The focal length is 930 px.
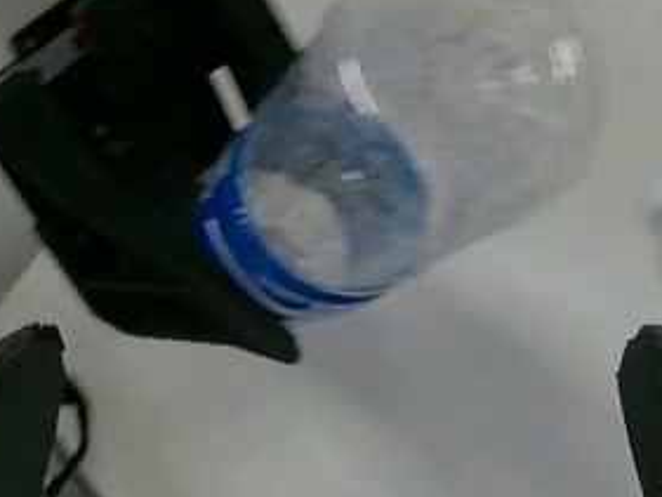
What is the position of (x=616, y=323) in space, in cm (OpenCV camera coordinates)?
(17.5, 4.6, 56.6)

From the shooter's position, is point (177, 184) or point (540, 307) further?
point (540, 307)

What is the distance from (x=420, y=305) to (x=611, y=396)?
15.8 centimetres

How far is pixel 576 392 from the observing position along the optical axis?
0.562 meters

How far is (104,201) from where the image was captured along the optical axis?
28.4 cm

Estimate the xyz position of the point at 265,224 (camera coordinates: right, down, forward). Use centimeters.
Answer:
(-1.8, -0.7, 25.7)

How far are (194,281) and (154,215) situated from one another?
2.4 centimetres

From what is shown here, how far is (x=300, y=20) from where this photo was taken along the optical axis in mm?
897

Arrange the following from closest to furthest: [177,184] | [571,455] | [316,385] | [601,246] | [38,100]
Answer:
1. [38,100]
2. [177,184]
3. [571,455]
4. [601,246]
5. [316,385]

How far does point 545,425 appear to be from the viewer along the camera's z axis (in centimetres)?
56.4

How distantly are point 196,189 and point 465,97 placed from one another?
15.7cm

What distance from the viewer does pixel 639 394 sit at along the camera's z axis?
139 mm

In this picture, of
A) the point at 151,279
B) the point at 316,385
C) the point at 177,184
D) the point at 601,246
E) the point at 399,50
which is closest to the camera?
the point at 399,50

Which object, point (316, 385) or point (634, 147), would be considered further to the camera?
point (316, 385)

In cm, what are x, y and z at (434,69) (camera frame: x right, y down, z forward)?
(2.4, -4.1, 20.8)

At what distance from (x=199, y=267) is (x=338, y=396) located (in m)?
0.396

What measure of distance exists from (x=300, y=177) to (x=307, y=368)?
0.467m

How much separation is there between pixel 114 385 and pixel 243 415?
0.159 metres

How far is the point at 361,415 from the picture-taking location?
0.647m

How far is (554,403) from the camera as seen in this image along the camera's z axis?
0.568 metres

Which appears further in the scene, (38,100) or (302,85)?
(38,100)

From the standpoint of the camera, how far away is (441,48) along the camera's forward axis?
0.682 ft

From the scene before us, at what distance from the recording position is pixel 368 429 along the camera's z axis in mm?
638
